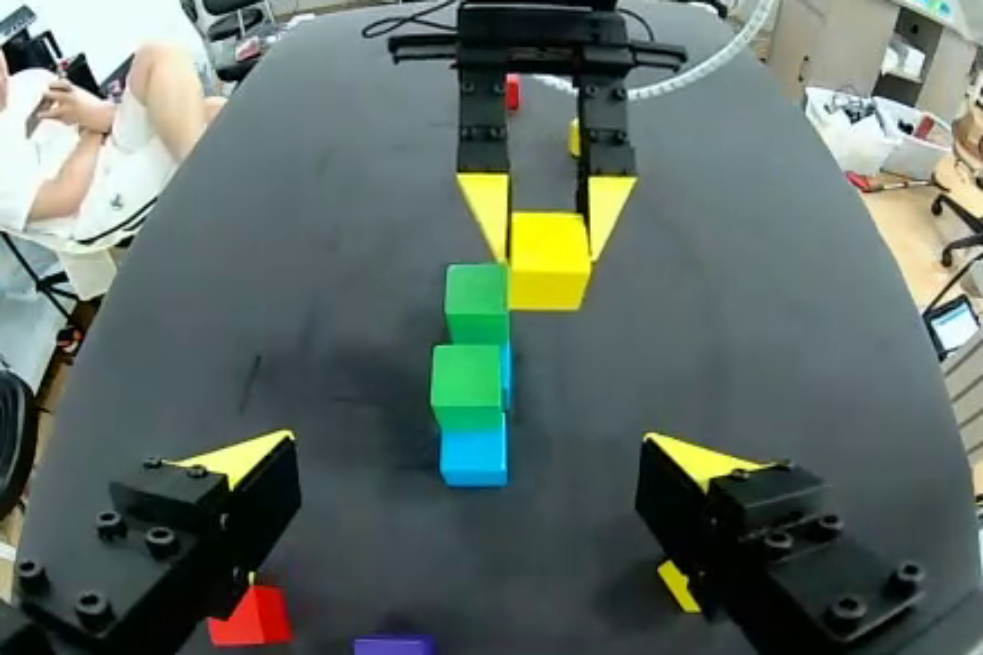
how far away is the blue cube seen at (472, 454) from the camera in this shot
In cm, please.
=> ~20.6 centimeters.
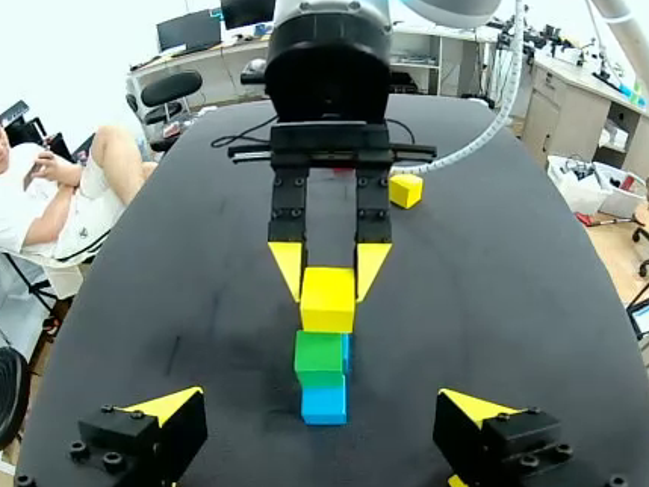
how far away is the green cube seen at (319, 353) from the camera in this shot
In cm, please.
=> ~20.1 centimeters.
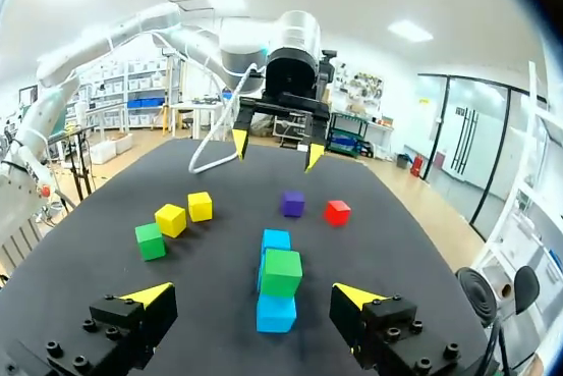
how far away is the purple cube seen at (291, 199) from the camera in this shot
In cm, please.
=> ~33.4 centimeters.
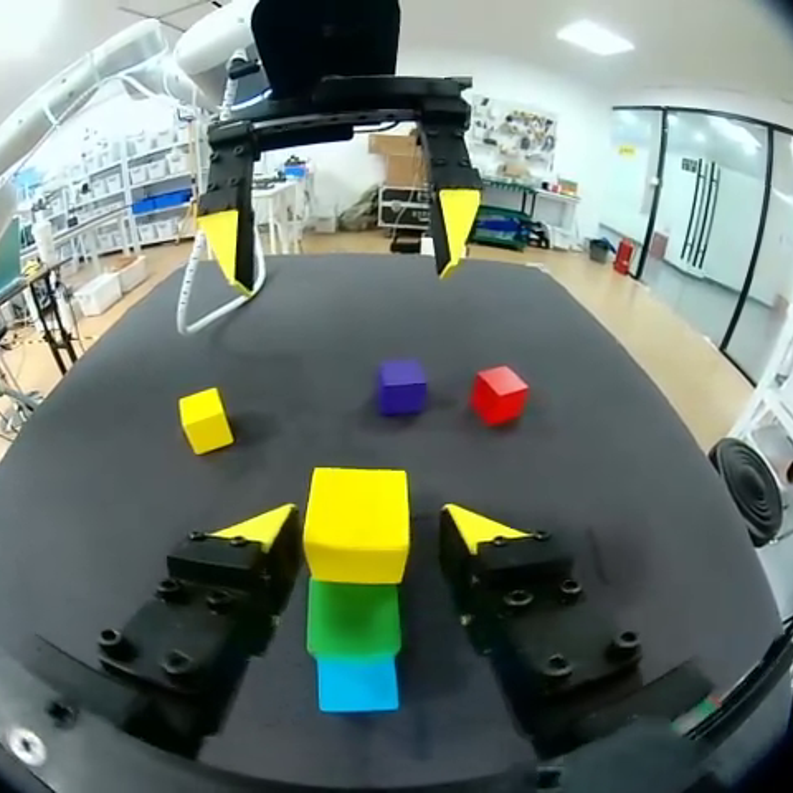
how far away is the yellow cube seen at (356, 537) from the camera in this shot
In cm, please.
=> ~9.3 centimeters.
